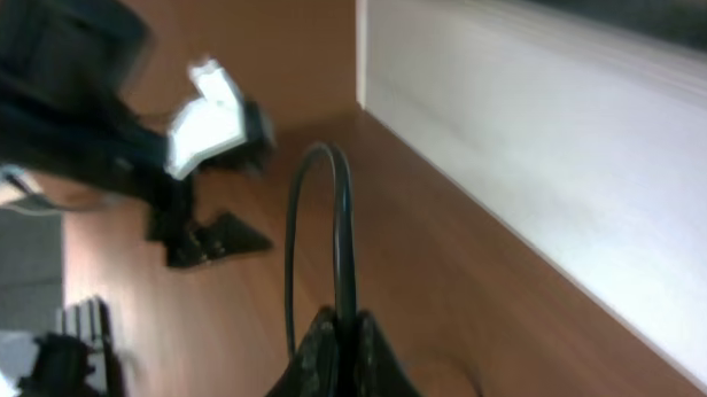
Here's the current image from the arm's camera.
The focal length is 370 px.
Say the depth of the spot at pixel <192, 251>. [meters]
about 0.287 meters

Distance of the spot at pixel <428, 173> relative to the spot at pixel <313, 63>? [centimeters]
about 42.9 centimeters

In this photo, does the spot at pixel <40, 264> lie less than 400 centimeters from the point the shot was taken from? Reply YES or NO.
YES

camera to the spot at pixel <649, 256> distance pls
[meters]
about 0.547 meters

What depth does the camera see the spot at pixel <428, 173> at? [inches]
about 35.6 inches

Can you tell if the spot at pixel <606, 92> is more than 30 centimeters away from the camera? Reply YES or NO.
YES

